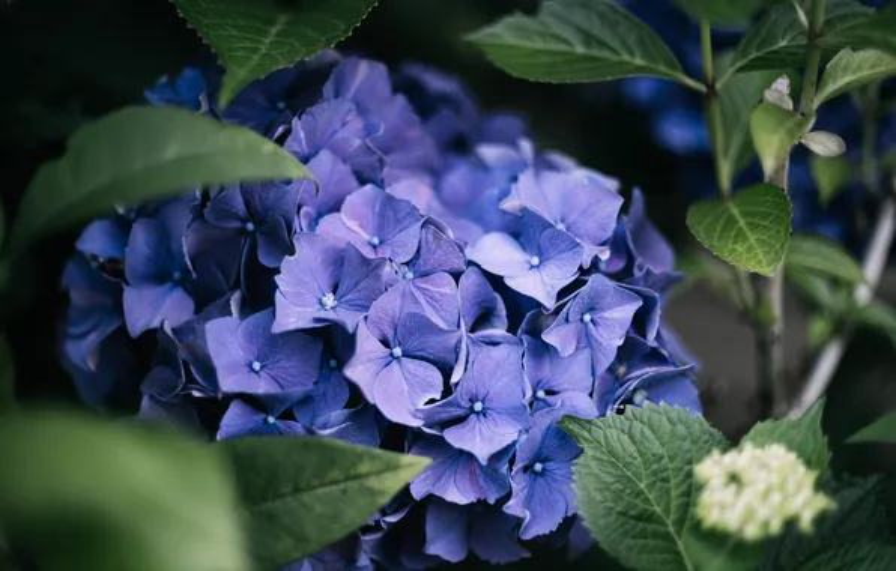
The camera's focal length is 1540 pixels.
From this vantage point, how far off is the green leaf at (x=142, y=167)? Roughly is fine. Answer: That's 419 mm.
